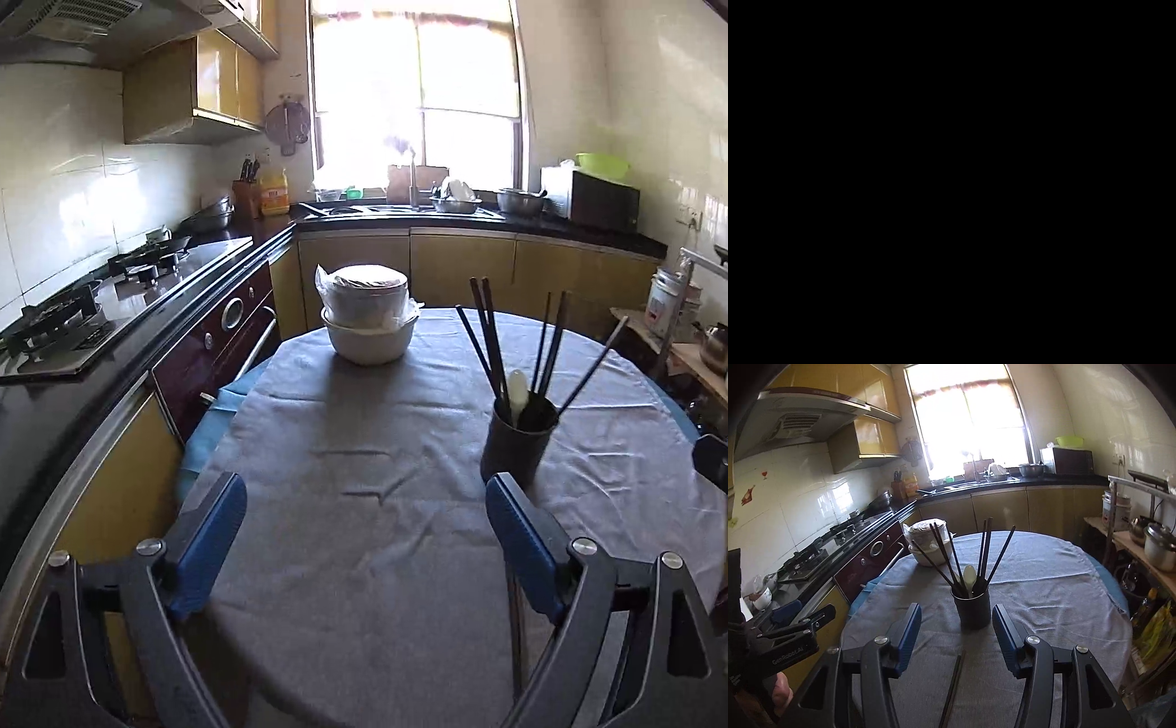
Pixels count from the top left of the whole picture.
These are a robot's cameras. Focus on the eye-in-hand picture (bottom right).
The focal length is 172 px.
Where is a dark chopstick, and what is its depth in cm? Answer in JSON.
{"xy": [953, 683], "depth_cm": 27.1}
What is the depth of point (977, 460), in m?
1.567
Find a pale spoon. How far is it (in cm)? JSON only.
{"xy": [970, 575], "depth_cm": 38.5}
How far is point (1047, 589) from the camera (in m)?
0.427
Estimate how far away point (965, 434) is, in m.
1.467
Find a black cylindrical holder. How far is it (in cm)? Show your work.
Pixel: (974, 607)
Edge pixels: (956, 609), (990, 607)
Size in pixels = sqrt((990 - 956)^2 + (609 - 607)^2) = 34 px
Physical size ≈ 7.3 cm
Distance = focal length * physical size / size in pixels = 172 * 7.3 / 34 = 36.9 cm
